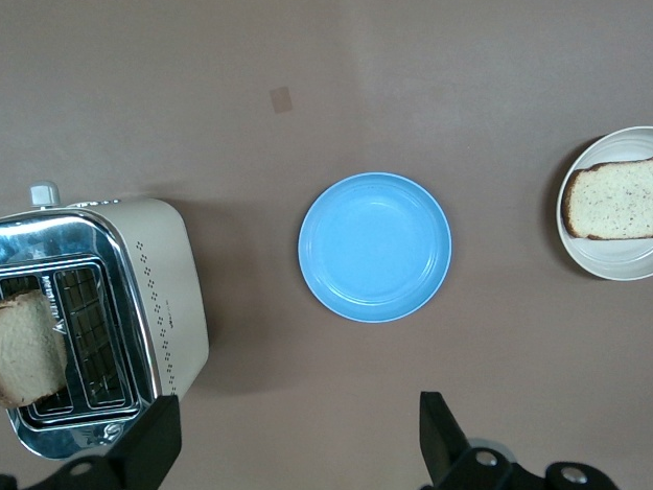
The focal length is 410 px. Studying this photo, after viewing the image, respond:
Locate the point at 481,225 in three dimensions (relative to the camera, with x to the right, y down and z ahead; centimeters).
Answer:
(20.8, -2.7, 54.4)

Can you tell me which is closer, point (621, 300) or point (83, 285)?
point (83, 285)

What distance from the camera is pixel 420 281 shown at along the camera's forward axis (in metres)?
0.546

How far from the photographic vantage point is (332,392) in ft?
1.928

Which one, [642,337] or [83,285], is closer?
[83,285]

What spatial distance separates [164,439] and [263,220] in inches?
16.59

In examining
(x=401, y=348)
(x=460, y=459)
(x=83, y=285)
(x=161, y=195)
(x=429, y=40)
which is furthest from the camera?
(x=401, y=348)

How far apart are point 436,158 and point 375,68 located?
5.43 inches

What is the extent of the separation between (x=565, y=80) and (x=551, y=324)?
0.327 meters

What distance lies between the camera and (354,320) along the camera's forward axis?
21.62 inches

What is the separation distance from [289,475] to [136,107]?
571mm

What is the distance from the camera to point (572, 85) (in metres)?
0.513

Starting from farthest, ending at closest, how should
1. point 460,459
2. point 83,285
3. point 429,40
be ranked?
point 429,40 → point 83,285 → point 460,459

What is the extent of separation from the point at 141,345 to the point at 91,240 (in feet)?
0.355

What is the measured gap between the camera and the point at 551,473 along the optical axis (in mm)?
96

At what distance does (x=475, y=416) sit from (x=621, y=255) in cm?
30.2

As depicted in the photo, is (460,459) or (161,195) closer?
(460,459)

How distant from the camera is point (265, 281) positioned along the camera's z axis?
55.9 cm

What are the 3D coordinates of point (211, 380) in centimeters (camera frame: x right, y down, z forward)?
(-16.7, 19.7, 58.6)

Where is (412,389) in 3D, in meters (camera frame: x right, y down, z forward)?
(0.125, 0.210, 0.586)

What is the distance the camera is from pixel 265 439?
60.2 centimetres

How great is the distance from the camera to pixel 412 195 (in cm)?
52.4

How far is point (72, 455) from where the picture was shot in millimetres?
404
